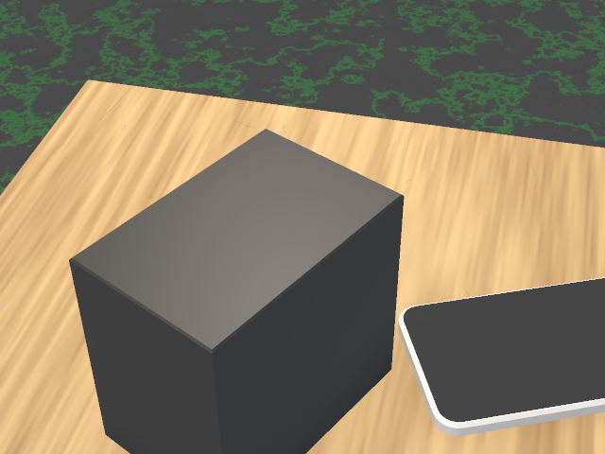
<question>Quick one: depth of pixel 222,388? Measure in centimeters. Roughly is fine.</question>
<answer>34 cm.</answer>
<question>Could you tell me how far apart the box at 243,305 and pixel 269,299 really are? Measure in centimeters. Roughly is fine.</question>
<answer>1 cm.</answer>
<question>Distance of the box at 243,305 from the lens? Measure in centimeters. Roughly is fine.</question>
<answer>34 cm.</answer>
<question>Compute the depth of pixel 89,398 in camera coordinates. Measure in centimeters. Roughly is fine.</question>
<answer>44 cm.</answer>
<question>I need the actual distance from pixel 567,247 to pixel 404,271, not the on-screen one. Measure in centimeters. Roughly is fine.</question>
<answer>9 cm.</answer>
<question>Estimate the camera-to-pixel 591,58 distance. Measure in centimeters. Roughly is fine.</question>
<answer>199 cm.</answer>
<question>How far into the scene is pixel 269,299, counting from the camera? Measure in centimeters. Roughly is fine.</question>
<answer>34 cm.</answer>
